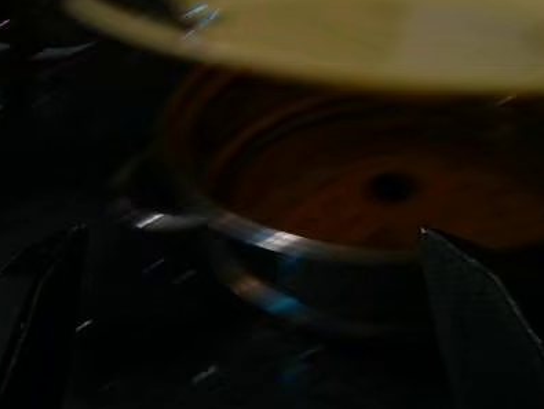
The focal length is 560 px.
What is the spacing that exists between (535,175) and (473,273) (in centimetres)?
14.4

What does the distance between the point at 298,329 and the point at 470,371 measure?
0.098 metres

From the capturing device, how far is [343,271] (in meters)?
0.169

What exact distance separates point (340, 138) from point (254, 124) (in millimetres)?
38

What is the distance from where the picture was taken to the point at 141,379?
179 mm

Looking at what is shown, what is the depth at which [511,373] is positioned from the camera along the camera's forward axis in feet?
0.271

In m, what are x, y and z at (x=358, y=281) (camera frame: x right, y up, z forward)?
(0.025, -0.022, 0.170)

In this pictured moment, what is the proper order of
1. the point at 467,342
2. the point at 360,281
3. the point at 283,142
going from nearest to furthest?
the point at 467,342 → the point at 360,281 → the point at 283,142

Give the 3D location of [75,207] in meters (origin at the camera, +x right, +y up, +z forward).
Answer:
(-0.096, -0.001, 0.263)

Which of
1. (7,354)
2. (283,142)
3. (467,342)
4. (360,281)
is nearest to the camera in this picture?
(7,354)

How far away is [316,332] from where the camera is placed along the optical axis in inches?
7.34

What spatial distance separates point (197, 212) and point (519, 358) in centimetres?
12.3

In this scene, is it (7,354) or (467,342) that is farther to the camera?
(467,342)

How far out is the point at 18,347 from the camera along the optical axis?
70mm

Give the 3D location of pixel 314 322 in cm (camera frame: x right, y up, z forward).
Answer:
(1.3, -3.8, 18.5)

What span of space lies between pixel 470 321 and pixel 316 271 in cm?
8.1

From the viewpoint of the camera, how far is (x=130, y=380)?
0.178m

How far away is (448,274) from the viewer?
10.2cm

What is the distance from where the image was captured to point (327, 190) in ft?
0.739

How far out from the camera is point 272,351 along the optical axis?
18.3cm

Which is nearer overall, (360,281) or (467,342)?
(467,342)

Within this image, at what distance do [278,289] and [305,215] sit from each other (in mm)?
40
